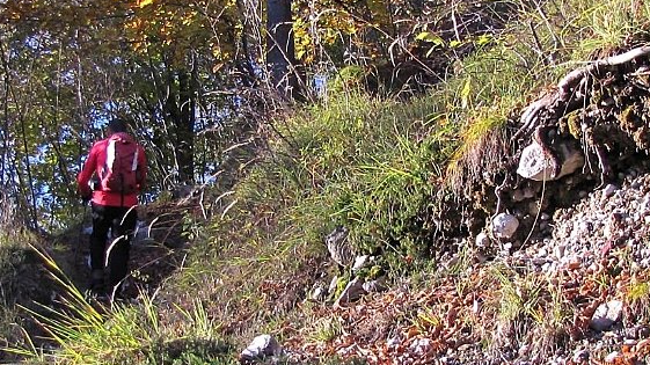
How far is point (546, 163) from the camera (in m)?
5.27
